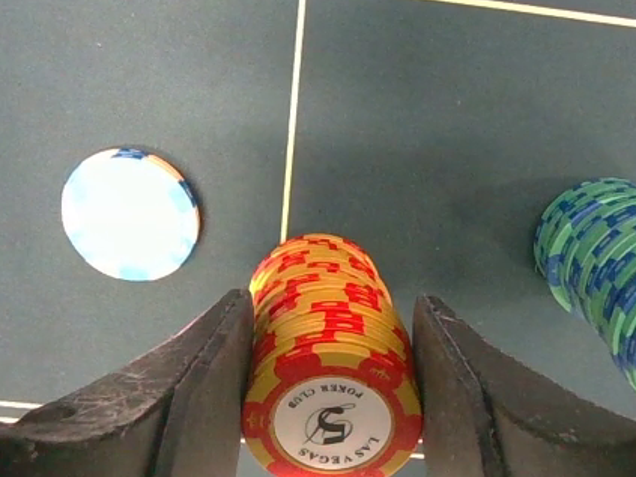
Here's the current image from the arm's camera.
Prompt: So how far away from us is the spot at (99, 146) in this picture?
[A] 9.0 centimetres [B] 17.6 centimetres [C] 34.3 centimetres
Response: [B] 17.6 centimetres

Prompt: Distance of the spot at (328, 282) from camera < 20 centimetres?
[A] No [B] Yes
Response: [B] Yes

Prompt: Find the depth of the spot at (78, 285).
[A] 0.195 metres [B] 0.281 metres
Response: [A] 0.195 metres

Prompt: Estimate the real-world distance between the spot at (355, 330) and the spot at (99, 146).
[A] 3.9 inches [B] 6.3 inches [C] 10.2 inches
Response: [A] 3.9 inches

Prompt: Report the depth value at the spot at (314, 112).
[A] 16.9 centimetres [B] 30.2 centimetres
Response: [A] 16.9 centimetres

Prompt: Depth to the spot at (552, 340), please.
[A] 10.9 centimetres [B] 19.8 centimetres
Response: [B] 19.8 centimetres

